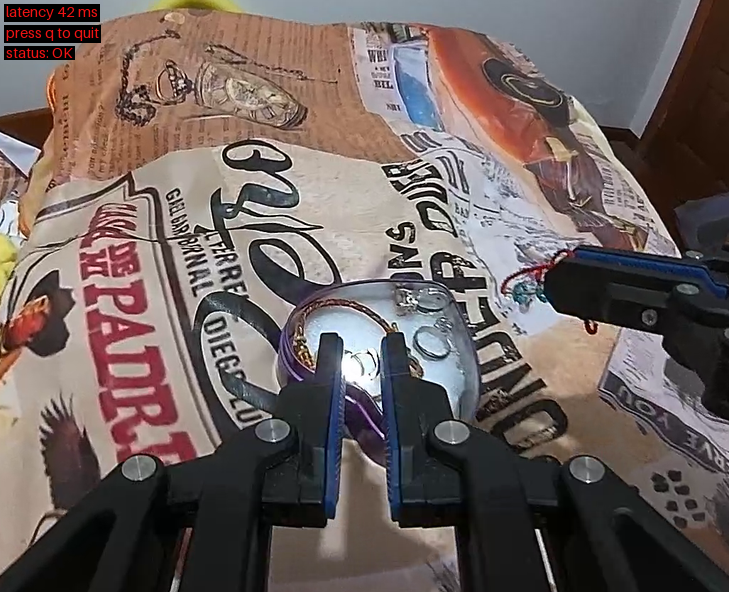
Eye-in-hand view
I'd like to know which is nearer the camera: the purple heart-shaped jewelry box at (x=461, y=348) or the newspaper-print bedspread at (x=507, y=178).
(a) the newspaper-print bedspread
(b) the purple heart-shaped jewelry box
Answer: (b) the purple heart-shaped jewelry box
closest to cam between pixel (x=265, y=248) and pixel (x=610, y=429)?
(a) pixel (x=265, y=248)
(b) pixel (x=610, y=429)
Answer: (b) pixel (x=610, y=429)
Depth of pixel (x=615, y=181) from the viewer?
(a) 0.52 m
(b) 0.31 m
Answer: (a) 0.52 m
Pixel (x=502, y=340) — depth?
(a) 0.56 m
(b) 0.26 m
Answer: (b) 0.26 m
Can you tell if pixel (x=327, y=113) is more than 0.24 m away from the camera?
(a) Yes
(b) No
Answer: (a) Yes
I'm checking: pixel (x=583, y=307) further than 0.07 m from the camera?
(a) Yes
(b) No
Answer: (a) Yes
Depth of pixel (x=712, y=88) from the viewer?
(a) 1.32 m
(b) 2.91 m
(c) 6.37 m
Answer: (a) 1.32 m
